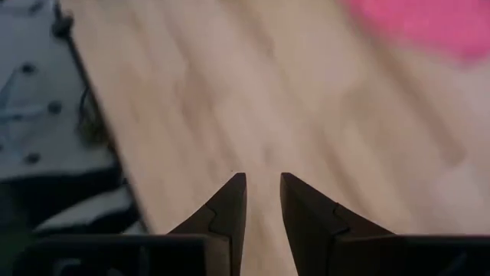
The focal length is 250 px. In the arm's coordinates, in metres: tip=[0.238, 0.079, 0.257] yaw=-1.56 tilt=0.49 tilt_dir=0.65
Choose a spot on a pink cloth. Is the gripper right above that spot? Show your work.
Pink cloth: at (446, 24)
Spot straight below the gripper: (306, 157)
Error right in the image ~ 0.179 m
Error up in the image ~ 0.174 m
Image right, in the arm's axes = (cos(yaw), sin(yaw)) = (cos(-1.56), sin(-1.56)) = (0.011, -1.000)
Image up, in the arm's axes = (-sin(yaw), cos(yaw)) = (1.000, 0.011)
Move = error right * image right + error up * image up = 0.179 * (0.011, -1.000) + 0.174 * (1.000, 0.011) = (0.176, -0.177) m
Target = tip + move = (0.238, 0.079) + (0.176, -0.177) = (0.414, -0.098) m
Distance to move = sqrt(0.176**2 + (-0.177)**2) = 0.250 m
Lined up (within 0.02 m)? 0.250 >= 0.02, so no
